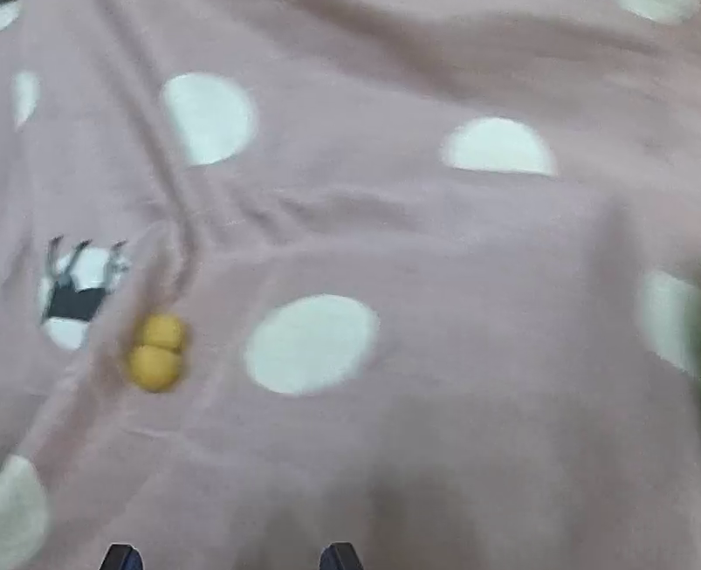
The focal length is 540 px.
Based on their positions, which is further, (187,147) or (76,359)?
(187,147)

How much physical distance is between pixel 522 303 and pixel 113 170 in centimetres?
27.5

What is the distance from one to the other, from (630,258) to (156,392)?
252mm

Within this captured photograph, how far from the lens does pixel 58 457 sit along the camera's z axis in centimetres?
22.0

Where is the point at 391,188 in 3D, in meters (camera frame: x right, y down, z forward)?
(0.026, -0.058, 0.320)

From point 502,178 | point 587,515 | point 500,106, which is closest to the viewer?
point 587,515

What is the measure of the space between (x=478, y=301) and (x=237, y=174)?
0.578 feet

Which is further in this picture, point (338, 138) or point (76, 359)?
point (338, 138)

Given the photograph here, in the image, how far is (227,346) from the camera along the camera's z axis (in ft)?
0.948

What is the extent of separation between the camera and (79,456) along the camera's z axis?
9.02 inches

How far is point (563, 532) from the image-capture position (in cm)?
16.4

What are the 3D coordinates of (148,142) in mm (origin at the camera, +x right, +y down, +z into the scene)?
(-134, -105, 352)

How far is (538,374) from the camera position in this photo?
0.735 feet

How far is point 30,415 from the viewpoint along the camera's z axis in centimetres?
27.8

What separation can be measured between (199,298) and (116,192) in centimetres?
10.0

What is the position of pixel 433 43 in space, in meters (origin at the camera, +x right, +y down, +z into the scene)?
(0.061, -0.162, 0.331)

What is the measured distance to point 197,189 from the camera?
1.142ft

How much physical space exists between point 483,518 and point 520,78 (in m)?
0.279

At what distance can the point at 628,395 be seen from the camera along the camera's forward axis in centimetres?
18.5

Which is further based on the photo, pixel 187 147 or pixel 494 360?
pixel 187 147

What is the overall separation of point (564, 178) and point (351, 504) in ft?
0.715

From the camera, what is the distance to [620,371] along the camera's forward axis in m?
0.197

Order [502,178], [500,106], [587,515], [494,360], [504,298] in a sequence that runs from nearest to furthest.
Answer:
[587,515] < [494,360] < [504,298] < [502,178] < [500,106]
